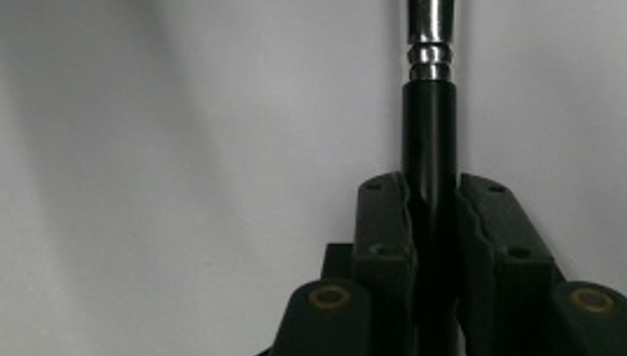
Prompt: Is the point at 115,78 less than 0.2 m from the camera?
Response: Yes.

Prompt: The point at 1,183 — depth? Reply in plain English.
Response: I'd estimate 0.126 m.

Prompt: depth of the point at 504,12
Reply in plain English.
Response: 0.117 m or so.

Prompt: Can you measure the point at 104,169 to the point at 15,345? Reply in plain English.
Response: approx 0.042 m

Prompt: How far away does the point at 104,169 sit from the point where this was shot? Reply in plain English.
Response: It's about 0.124 m away.

Prompt: What's the distance to the point at 15,345 from the camera position? Reply in plain English.
Response: Depth: 0.118 m.

Prompt: Measure how far the point at 1,183 and the point at 169,176 are from each other. Reply in plain English.
Response: ~0.040 m

Prompt: distance camera the point at 277,59
Reply in plain English.
Response: Somewhere near 0.123 m.

